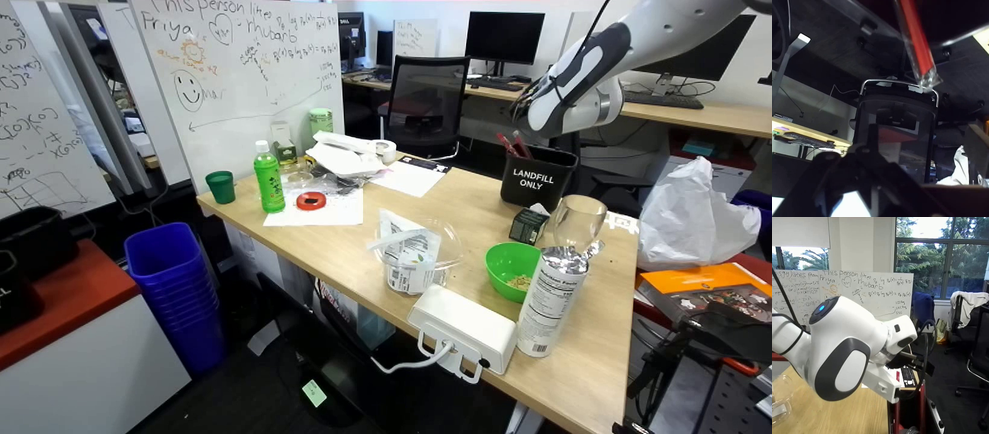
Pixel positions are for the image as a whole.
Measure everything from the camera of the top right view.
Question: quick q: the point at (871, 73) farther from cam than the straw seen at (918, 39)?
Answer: yes

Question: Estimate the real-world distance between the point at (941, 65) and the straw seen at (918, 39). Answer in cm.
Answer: Close to 180.5 cm.

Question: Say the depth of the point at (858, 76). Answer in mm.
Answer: I'd estimate 2456 mm.

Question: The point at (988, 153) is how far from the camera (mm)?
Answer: That's 131 mm.

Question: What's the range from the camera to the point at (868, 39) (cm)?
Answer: Roughly 186.2 cm.

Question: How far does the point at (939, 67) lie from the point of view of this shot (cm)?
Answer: 192.5 cm.

